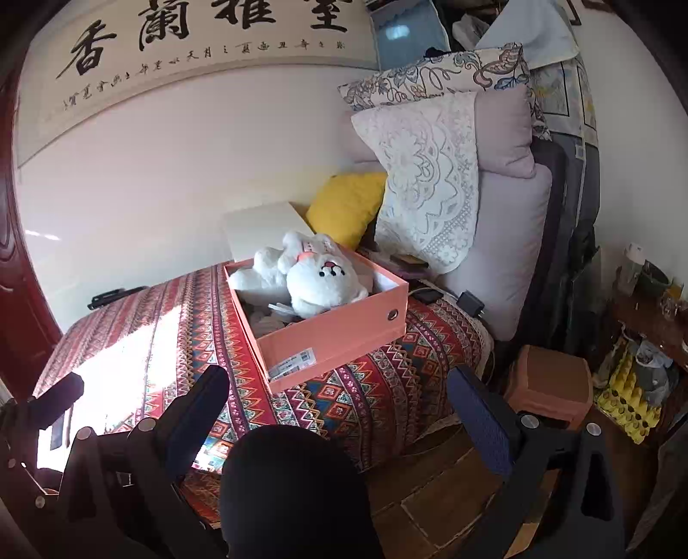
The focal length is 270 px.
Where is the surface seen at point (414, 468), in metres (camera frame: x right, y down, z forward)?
(0.219, 0.510, 0.623)

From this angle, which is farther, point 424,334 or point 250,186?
point 250,186

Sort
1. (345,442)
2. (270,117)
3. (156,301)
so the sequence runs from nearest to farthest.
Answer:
(345,442)
(156,301)
(270,117)

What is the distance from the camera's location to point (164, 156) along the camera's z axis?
0.81 meters

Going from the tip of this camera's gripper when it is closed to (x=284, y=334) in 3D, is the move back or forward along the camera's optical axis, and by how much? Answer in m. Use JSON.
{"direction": "forward", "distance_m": 0.243}

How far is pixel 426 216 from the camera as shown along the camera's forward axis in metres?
0.73

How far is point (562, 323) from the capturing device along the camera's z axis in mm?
638

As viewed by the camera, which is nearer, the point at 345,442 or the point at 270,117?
the point at 345,442

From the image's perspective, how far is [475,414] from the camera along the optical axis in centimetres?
8.1

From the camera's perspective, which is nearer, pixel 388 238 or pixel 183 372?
pixel 183 372

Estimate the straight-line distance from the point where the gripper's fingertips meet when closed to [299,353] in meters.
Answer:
0.29

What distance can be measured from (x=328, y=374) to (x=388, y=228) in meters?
0.63

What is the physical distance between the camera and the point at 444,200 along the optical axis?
657 millimetres

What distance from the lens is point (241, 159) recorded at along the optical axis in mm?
972

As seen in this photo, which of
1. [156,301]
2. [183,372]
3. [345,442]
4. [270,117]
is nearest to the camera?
[345,442]

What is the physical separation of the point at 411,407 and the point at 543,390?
0.40m

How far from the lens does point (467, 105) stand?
18.64 inches

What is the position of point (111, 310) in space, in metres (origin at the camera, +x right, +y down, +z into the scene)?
(-0.908, 0.071, 0.768)

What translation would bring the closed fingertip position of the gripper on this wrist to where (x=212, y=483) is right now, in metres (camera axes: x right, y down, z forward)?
(-0.186, 0.242, 0.151)

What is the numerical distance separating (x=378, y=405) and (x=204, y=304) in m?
0.59

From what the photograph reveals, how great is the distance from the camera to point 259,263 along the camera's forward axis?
1.744 feet

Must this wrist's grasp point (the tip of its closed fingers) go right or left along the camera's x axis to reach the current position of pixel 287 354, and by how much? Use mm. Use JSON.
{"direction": "left", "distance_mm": 81}

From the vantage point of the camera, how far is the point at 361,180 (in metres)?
0.94

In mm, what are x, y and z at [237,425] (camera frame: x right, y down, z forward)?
(-168, 221, 378)

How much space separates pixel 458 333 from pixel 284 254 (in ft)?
1.42

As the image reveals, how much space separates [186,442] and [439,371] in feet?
1.72

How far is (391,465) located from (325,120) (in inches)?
54.12
